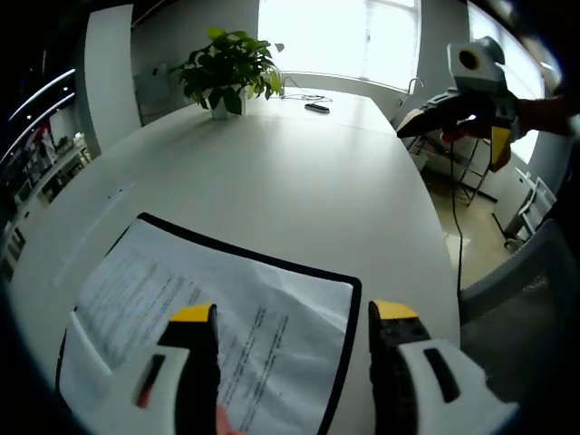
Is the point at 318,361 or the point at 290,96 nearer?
the point at 318,361

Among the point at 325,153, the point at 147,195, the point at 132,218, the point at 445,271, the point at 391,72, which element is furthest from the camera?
the point at 391,72

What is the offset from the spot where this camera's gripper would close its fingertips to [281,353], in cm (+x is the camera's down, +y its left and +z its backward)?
(4.3, 1.2, 0.0)

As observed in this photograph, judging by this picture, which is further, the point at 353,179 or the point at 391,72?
the point at 391,72

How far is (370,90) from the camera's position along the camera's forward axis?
1.592 m

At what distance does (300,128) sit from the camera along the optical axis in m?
0.488

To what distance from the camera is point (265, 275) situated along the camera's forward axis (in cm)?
16.5

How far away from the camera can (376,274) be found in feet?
0.584

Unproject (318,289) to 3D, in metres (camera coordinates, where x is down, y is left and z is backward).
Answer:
(0.063, -0.023, -0.158)

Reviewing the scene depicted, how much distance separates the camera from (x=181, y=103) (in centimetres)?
206.7

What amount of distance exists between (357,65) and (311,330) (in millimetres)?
2318

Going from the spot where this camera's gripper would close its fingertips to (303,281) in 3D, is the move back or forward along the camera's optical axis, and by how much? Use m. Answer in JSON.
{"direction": "forward", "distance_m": 0.048}

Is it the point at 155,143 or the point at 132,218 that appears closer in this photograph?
the point at 132,218

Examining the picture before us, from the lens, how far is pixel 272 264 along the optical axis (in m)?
0.184

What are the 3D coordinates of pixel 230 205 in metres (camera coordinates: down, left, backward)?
(-0.017, 0.084, -0.249)

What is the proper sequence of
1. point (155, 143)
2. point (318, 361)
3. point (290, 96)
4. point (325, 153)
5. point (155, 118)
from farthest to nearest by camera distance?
point (155, 118) > point (290, 96) > point (155, 143) > point (325, 153) > point (318, 361)

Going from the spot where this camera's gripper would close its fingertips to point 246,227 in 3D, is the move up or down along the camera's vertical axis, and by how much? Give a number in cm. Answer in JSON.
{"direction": "up", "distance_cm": 4.8}

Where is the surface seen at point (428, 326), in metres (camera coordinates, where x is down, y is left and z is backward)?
(0.107, -0.134, -0.129)

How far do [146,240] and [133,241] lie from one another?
24 millimetres

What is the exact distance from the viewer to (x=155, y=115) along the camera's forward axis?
2.199 meters

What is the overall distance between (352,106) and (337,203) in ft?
2.718

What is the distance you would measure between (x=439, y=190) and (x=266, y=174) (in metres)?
2.152

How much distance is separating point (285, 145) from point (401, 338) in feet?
1.304

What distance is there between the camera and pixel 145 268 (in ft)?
0.528

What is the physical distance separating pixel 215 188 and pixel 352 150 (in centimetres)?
29.6

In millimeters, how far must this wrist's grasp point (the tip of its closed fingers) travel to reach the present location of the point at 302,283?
47

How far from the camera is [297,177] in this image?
300 millimetres
